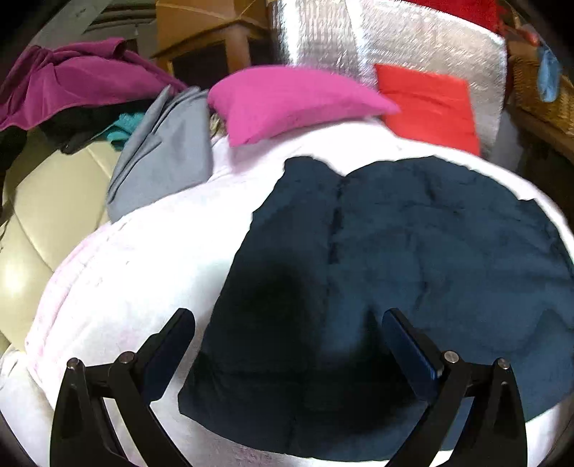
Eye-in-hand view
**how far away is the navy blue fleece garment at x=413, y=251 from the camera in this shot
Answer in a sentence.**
The navy blue fleece garment at x=413, y=251 has a depth from the camera of 13.9 cm.

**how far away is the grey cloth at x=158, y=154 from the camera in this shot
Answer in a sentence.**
The grey cloth at x=158, y=154 has a depth from the camera of 41.7 cm.

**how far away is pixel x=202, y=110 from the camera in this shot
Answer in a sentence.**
Pixel x=202, y=110 has a depth from the camera of 46.0 cm.

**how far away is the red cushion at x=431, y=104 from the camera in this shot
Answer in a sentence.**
The red cushion at x=431, y=104 has a depth from the camera of 51.4 cm.

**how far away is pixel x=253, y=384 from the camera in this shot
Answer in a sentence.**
Pixel x=253, y=384 has a depth from the camera of 9.7 cm.

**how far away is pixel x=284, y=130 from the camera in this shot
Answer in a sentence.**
Pixel x=284, y=130 has a depth from the camera of 41.5 cm.

